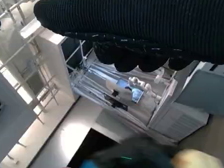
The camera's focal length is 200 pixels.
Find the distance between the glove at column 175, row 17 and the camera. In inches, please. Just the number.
3.4
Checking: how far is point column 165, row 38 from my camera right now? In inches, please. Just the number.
3.6
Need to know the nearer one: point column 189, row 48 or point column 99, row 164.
point column 189, row 48
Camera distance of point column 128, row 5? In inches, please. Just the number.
3.6
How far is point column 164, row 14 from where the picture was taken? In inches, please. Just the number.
3.5
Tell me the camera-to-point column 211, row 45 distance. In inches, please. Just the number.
3.3
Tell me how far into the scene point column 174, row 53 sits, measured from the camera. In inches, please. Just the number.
3.8
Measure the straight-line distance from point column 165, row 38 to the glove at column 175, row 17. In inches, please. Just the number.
0.4
